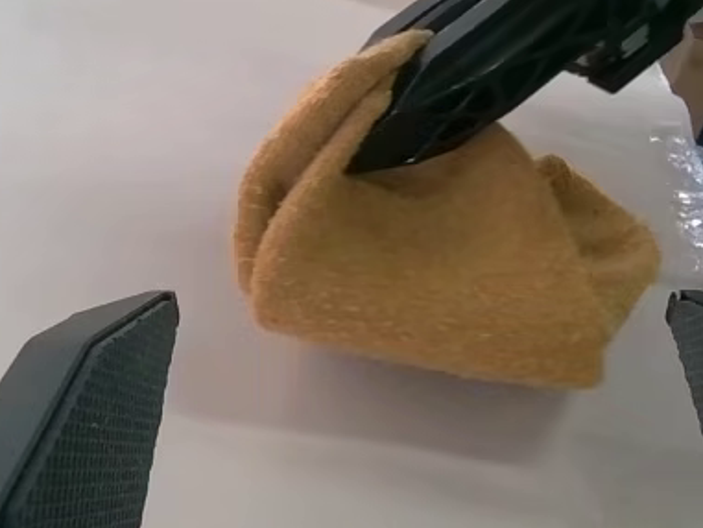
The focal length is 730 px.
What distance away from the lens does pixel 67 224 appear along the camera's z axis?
0.201m

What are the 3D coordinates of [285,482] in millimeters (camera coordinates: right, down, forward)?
(-14, 46, 153)

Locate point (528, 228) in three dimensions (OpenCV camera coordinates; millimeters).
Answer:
(42, -9, 173)

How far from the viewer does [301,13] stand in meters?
0.328

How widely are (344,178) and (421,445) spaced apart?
0.210 ft

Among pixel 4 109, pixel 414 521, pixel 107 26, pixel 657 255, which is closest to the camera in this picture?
pixel 414 521

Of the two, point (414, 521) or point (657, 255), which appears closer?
point (414, 521)

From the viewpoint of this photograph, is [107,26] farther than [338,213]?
Yes

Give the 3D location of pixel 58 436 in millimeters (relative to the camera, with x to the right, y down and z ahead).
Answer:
(-27, 16, 66)

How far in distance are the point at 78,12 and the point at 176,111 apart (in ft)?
0.283

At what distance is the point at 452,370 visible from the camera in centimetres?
16.5

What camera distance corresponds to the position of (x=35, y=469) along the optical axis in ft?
0.206

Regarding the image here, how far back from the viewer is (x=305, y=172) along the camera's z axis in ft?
0.530

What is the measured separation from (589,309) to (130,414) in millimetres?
111

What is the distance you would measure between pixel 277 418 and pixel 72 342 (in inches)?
3.60

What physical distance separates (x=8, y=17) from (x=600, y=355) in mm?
258

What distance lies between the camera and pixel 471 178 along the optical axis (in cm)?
17.8

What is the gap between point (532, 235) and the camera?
0.564 feet

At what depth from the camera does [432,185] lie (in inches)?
6.97

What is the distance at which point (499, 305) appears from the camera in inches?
6.36

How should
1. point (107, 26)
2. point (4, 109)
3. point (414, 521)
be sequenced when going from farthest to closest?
point (107, 26) → point (4, 109) → point (414, 521)

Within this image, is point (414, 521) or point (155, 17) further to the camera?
point (155, 17)

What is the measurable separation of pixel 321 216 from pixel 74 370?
0.307ft
